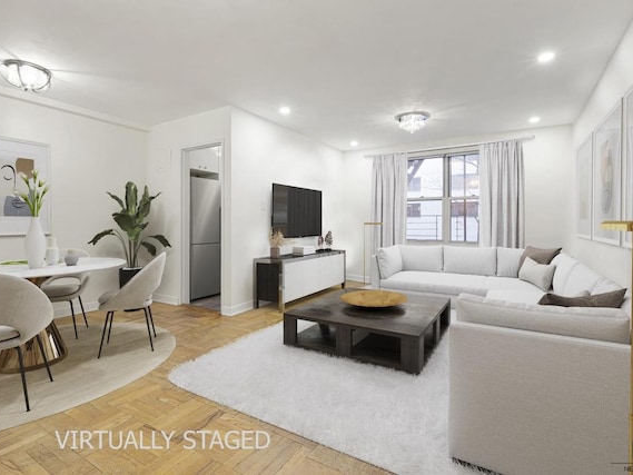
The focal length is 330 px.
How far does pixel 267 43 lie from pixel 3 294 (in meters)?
2.42

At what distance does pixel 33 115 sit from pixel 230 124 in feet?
6.94

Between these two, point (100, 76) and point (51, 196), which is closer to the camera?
point (100, 76)

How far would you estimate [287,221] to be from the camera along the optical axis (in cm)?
484

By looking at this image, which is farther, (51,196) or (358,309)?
(51,196)

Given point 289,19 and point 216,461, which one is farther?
point 289,19

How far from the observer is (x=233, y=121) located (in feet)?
13.0

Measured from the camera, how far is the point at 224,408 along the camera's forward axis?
199 cm

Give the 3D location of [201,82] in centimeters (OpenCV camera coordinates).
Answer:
(-114, -155, 334)

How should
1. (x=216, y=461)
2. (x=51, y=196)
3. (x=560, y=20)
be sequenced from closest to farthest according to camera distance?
(x=216, y=461)
(x=560, y=20)
(x=51, y=196)

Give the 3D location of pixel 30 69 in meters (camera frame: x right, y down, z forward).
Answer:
(-2.50, -1.47, 2.94)

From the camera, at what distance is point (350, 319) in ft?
8.54

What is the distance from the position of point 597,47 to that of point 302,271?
3.72m

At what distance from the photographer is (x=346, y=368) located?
2427mm

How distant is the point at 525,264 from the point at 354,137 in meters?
3.09

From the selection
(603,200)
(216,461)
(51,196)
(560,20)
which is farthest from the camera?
(51,196)

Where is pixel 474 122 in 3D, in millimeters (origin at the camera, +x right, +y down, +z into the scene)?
(2191, -1587, 4550)

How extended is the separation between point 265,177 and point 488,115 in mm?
3025

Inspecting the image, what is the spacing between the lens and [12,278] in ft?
6.32

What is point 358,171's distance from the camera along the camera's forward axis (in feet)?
20.9

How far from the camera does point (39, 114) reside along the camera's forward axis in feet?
12.3

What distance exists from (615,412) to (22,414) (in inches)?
114

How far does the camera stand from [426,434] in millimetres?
1680
